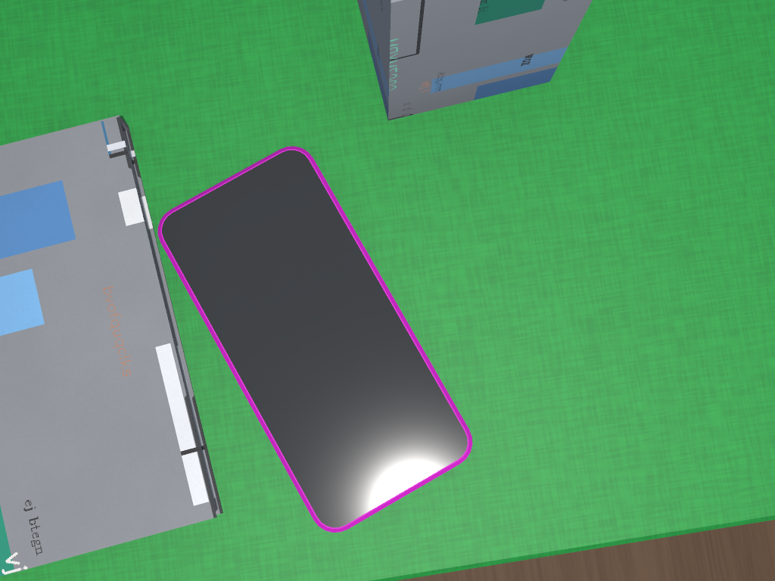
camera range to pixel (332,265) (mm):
380
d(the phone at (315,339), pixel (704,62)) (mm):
196
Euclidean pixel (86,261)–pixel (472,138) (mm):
160
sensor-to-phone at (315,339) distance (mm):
377
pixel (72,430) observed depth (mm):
365
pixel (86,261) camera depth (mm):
373
